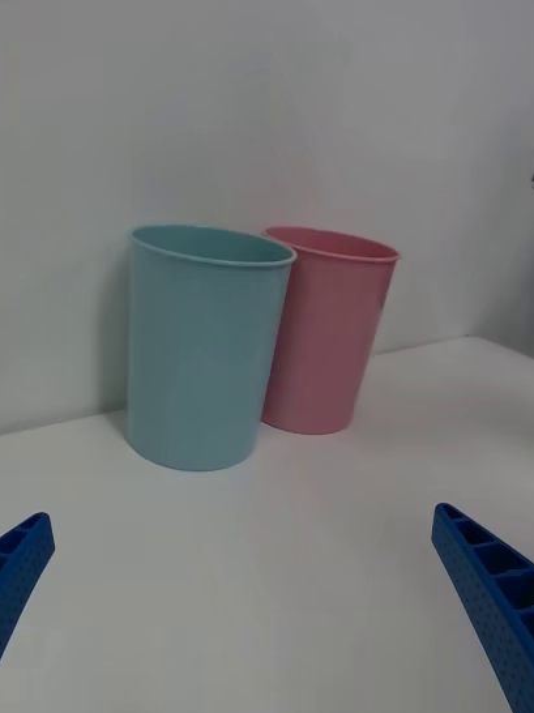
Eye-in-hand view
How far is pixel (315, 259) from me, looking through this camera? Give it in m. Its depth is about 0.542 m.
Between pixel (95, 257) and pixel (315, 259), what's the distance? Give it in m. About 0.226 m.
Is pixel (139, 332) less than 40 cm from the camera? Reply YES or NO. NO
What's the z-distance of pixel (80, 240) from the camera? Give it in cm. Depth: 50.6 cm.
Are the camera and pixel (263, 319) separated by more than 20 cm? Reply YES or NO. YES
